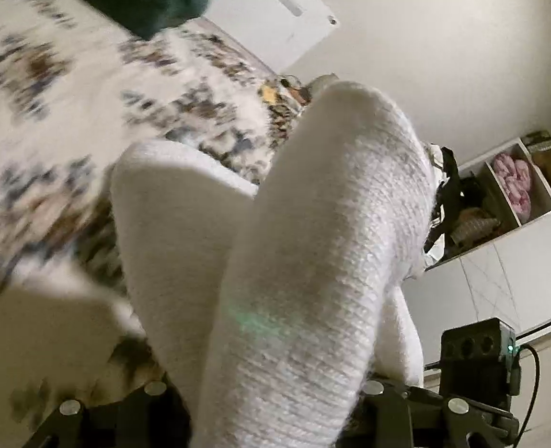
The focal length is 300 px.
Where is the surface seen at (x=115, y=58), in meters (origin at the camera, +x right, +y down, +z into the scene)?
(-0.362, -0.398, 0.534)

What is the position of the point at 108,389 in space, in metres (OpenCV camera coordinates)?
(-0.210, 0.203, 0.281)

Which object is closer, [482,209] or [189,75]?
[189,75]

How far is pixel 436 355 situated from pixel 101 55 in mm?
2610

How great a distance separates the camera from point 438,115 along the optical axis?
75.12 inches

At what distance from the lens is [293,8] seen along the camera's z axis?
1177mm

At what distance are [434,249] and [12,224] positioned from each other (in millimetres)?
1975

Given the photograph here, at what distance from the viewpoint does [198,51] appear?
0.862 metres

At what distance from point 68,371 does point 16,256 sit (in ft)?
0.514

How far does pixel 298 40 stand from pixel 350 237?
160.3cm

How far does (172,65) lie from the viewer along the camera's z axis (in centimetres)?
70.6

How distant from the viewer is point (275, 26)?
124.0cm

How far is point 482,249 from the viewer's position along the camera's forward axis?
6.709 ft

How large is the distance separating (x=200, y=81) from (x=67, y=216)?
60.6cm

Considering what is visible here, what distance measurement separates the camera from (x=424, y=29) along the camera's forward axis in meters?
1.307

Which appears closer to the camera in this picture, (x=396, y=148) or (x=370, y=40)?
(x=396, y=148)

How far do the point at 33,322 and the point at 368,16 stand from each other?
5.926ft

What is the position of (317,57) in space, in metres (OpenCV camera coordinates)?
(0.245, -0.960, 1.489)

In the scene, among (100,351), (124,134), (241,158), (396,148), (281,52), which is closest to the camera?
(396,148)

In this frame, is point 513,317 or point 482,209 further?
point 482,209

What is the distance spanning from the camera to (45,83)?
36.4cm

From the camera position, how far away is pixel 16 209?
0.277 metres

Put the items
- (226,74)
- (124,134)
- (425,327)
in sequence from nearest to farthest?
(124,134), (226,74), (425,327)
